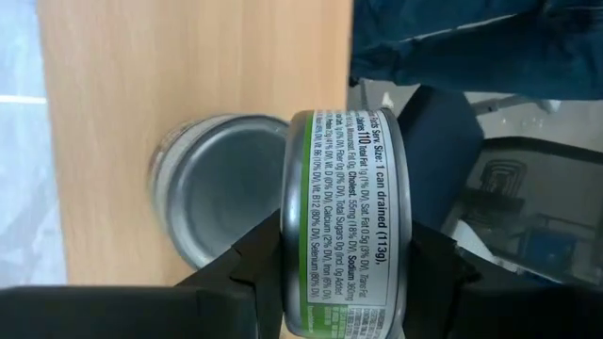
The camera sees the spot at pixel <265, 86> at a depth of 21.3 centimeters.
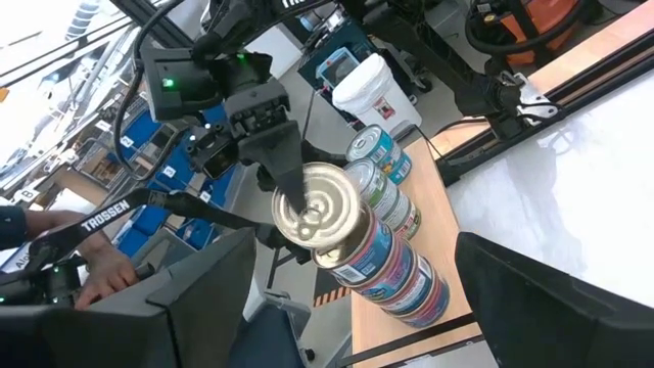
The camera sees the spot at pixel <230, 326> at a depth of 8.6 centimeters.
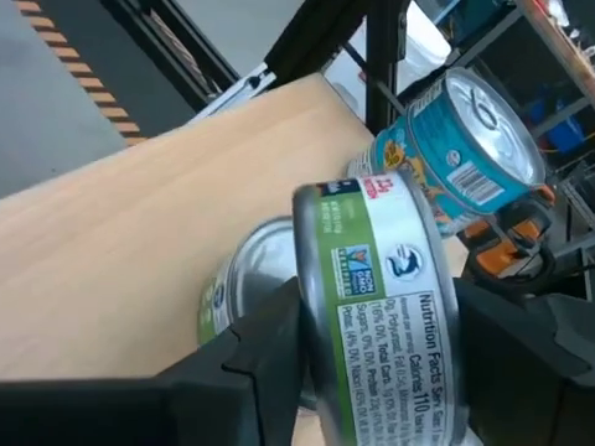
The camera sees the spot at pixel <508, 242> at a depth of 175.0 centimeters.
